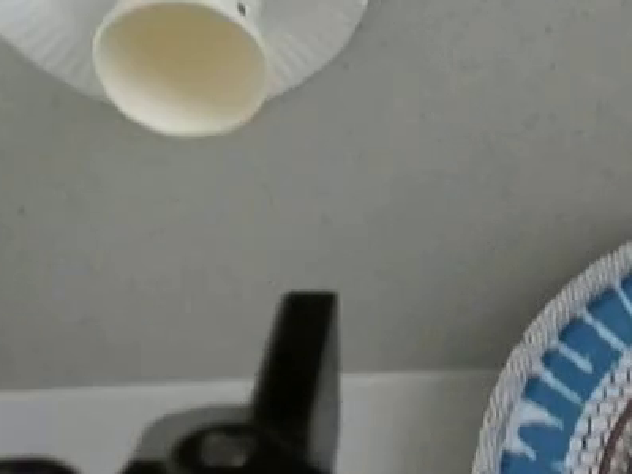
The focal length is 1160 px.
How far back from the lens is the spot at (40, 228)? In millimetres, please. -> 815 mm, roughly.
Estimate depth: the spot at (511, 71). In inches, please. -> I'd say 27.4 in.
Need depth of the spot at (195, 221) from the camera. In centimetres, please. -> Depth: 80.4 cm.
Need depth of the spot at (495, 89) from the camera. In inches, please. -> The camera is 27.8 in from the spot at (495, 89).
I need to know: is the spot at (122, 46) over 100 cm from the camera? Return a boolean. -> false
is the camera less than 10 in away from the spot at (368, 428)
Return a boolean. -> false
